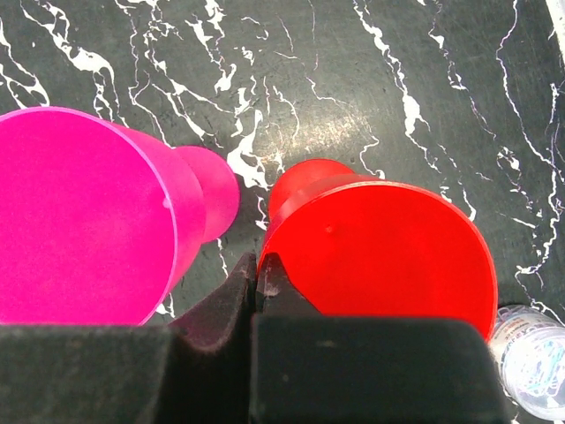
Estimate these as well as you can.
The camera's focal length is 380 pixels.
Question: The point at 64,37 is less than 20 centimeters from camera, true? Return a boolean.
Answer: false

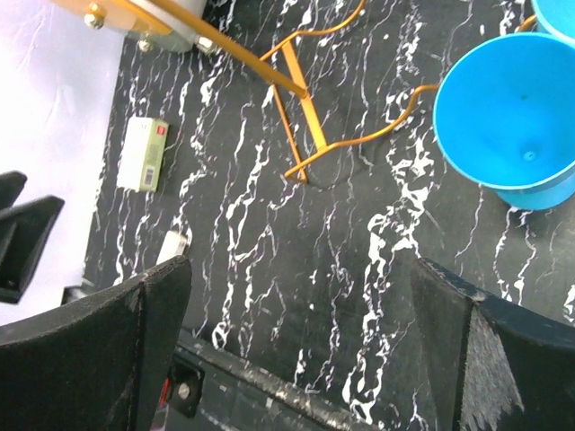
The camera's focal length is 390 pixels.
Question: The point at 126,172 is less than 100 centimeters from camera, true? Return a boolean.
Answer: true

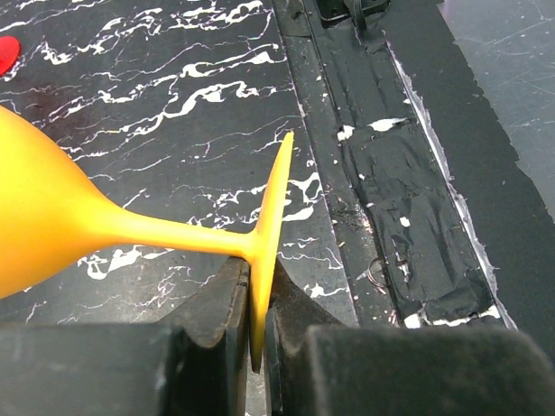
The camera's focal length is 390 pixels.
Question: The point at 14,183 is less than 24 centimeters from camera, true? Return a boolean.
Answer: true

